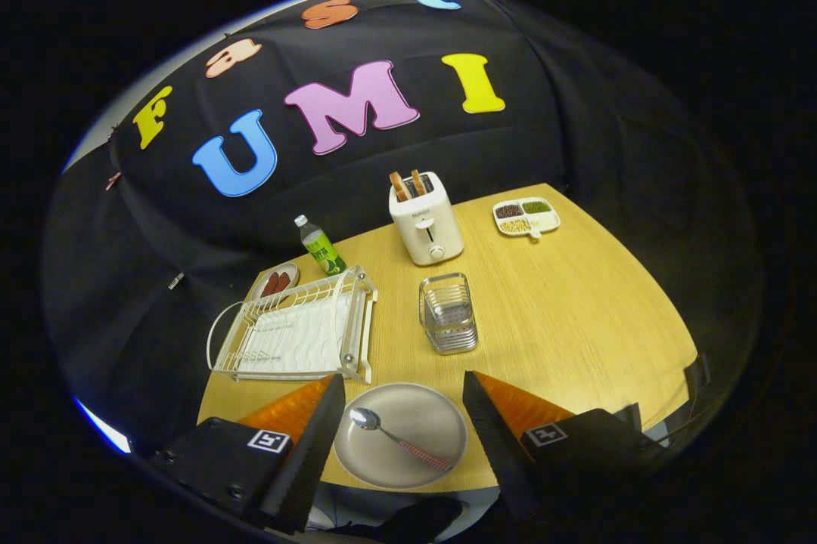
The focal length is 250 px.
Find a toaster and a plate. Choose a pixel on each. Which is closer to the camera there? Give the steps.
Toaster: pixel (422, 216), depth ≈ 44.8 cm
Plate: pixel (422, 418), depth ≈ 28.9 cm
Compare the depths: 28.9 < 44.8
Answer: plate
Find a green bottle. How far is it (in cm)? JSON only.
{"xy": [315, 240], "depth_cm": 55.0}
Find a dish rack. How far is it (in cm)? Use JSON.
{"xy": [297, 337], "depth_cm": 51.0}
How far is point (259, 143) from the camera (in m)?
0.554
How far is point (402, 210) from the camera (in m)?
0.455
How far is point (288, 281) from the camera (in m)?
0.689
